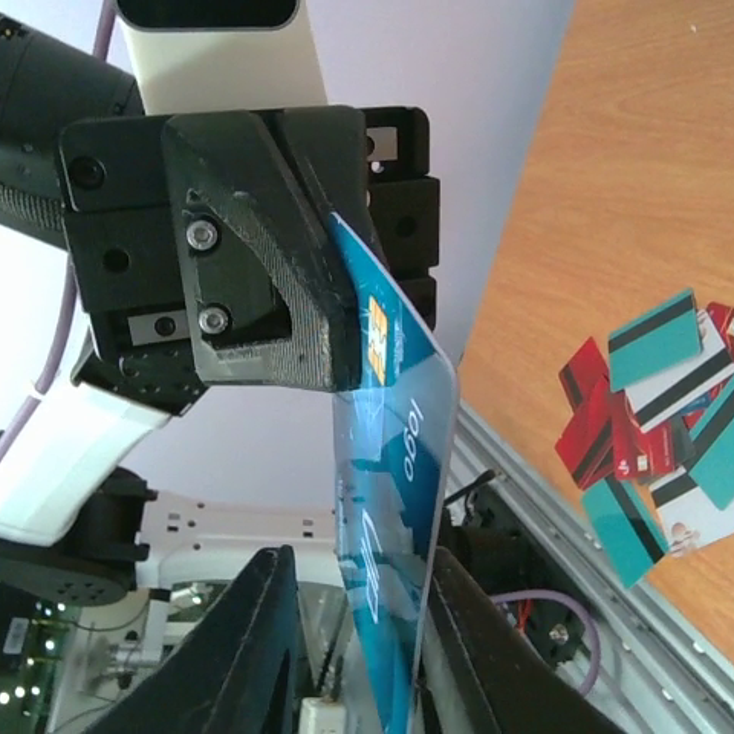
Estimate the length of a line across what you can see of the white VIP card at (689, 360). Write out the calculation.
True size ≈ 8.3 cm
Opposite edges: (630, 401), (722, 338)
Apparent size = √((722 − 630)² + (401 − 338)²) = 112 px
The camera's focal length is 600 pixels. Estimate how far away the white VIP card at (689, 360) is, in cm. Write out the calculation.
Distance = focal length × true size / apparent size = 600 × 8.3 / 112 = 44.5 cm
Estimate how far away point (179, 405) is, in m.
0.30
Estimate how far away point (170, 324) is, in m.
0.17
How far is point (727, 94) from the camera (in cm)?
42.7
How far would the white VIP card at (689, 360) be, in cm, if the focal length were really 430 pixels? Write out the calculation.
Distance = focal length × true size / apparent size = 430 × 8.3 / 112 = 31.9 cm
